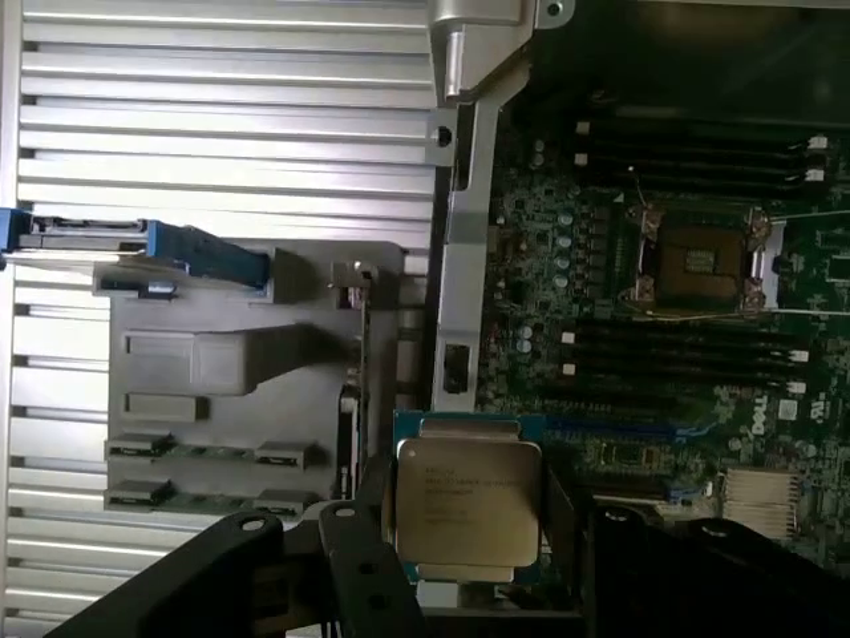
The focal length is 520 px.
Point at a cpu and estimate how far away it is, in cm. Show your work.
Location: (468, 511)
Endpoints: (465, 581), (470, 415)
Apparent size = √((470 − 465)² + (581 − 415)²) = 166 px
True size ≈ 4.3 cm
Distance from the camera = focal length × true size ÷ apparent size = 520 × 4.3 ÷ 166 = 13.5 cm
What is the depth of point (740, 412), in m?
0.35
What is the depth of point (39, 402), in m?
0.40
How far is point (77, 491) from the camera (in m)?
0.40
